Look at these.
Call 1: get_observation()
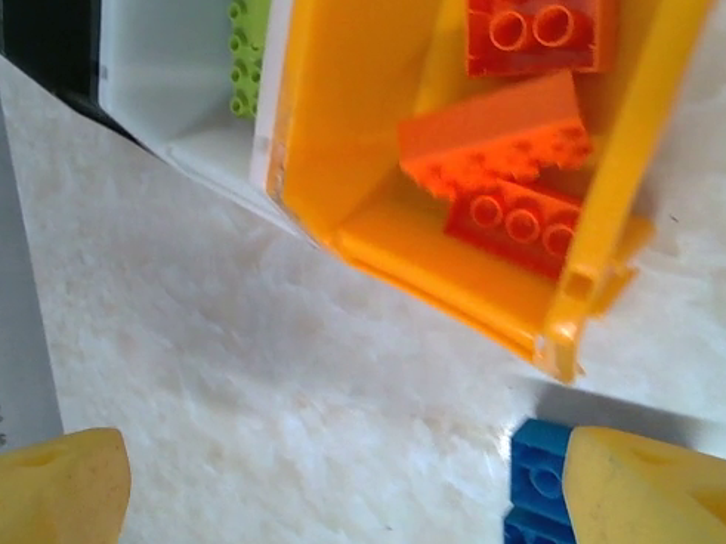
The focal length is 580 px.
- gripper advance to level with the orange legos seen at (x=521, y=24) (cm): 15.3
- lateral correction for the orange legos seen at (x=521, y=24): right
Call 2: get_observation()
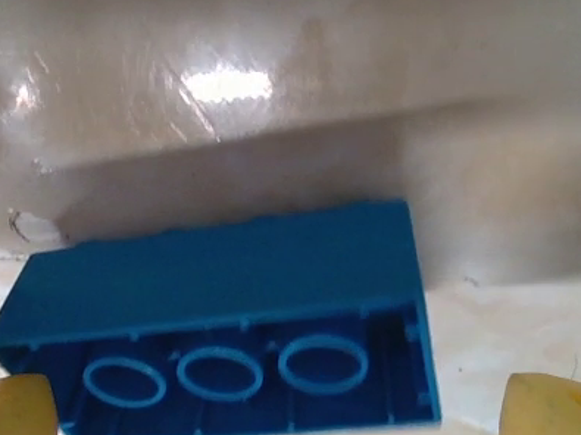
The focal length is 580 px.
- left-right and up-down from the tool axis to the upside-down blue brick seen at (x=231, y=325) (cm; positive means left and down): (0.7, -1.6)
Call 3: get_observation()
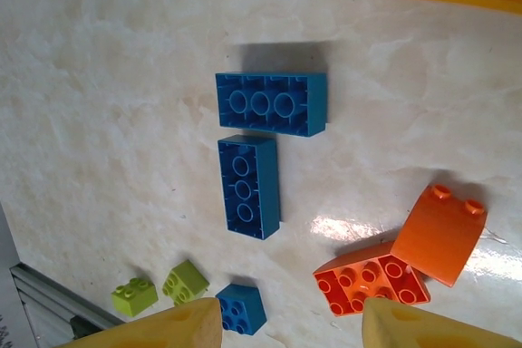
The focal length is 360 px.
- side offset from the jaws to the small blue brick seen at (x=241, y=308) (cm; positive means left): 3.7
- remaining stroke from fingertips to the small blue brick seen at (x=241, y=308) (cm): 13.5
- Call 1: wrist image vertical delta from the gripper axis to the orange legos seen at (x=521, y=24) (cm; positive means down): -5.1
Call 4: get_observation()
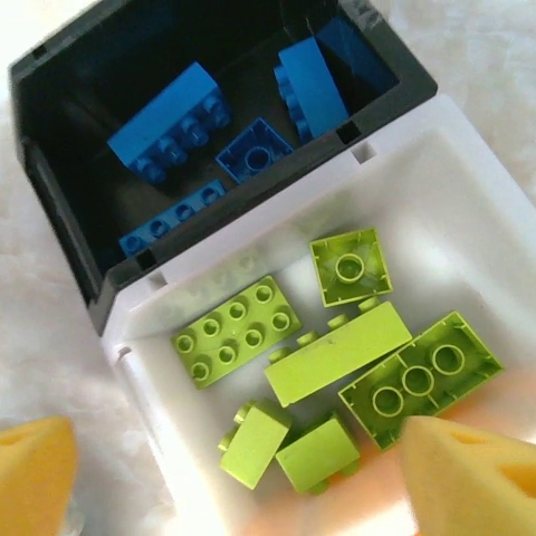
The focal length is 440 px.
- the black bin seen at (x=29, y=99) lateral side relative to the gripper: left
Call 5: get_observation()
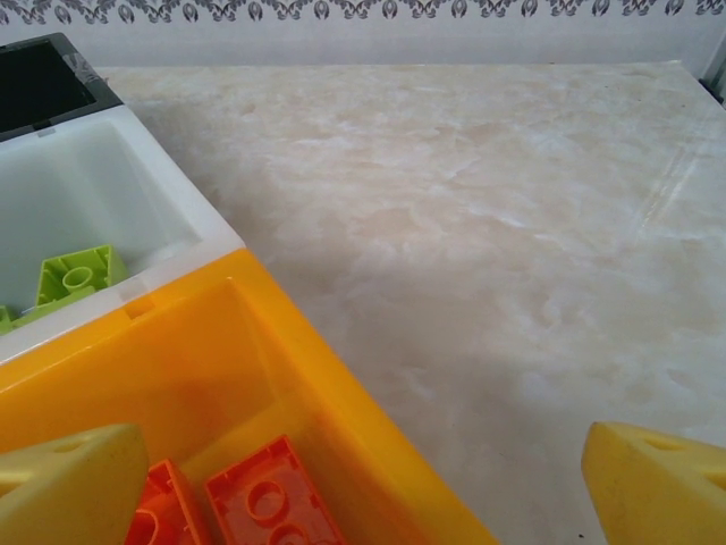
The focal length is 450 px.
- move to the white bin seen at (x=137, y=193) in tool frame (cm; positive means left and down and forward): (11.1, -1.5, 14.6)
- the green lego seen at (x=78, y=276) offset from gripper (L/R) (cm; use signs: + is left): 13.5
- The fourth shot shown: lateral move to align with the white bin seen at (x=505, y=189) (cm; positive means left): -9.0
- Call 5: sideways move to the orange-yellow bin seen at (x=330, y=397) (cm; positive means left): 0.8
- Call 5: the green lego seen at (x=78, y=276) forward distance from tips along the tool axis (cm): 12.1
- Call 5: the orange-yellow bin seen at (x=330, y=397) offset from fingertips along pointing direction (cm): 1.4
